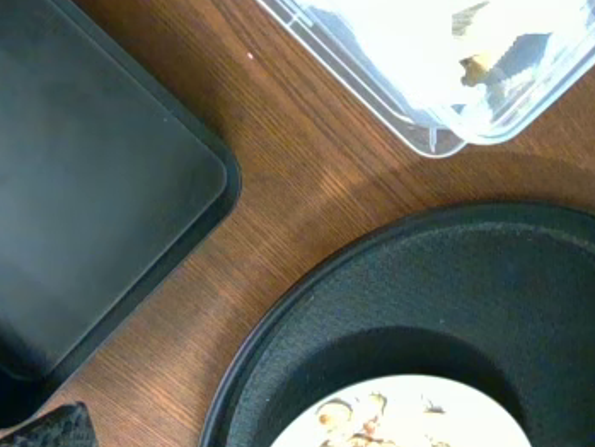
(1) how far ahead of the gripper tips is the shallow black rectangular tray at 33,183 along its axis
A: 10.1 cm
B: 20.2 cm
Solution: B: 20.2 cm
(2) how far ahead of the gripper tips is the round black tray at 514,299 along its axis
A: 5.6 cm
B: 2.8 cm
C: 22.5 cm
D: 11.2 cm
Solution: C: 22.5 cm
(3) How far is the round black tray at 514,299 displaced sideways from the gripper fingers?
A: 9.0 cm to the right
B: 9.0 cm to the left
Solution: A: 9.0 cm to the right
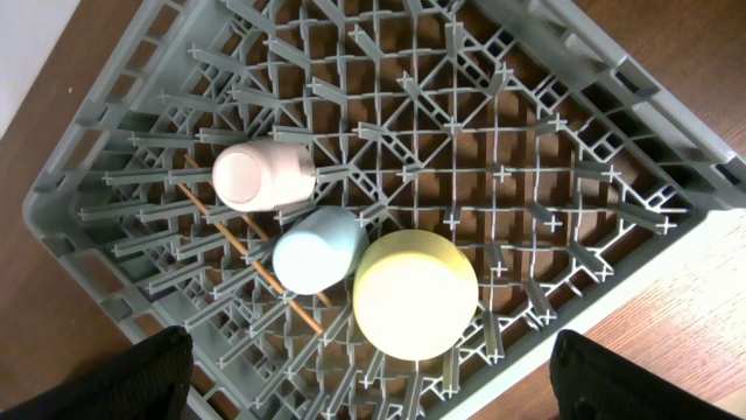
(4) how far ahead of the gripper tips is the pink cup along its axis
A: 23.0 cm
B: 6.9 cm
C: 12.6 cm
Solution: A: 23.0 cm
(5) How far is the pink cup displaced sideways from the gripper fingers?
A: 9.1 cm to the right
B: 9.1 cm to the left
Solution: B: 9.1 cm to the left
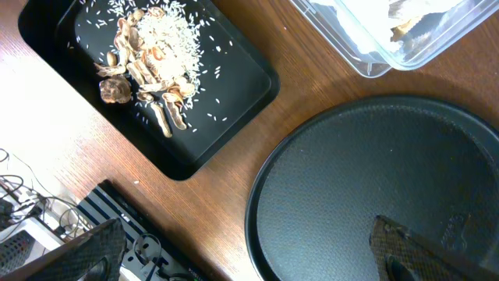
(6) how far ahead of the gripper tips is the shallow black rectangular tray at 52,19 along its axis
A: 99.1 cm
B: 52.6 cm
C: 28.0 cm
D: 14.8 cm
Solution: C: 28.0 cm
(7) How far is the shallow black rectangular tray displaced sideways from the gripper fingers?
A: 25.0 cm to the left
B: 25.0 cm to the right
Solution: A: 25.0 cm to the left
